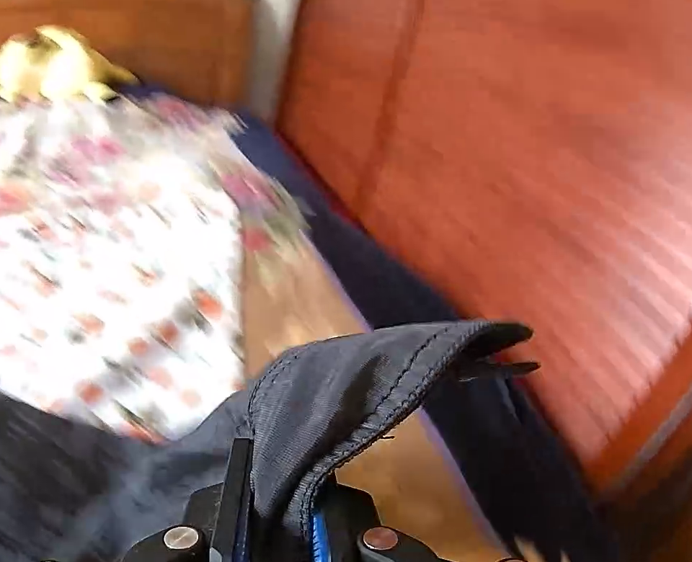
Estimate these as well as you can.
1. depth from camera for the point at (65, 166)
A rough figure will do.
59 centimeters
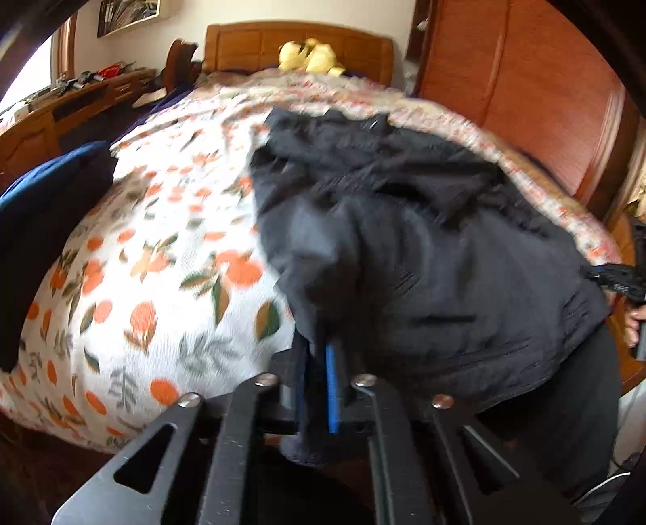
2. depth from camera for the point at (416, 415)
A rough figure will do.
6 centimeters
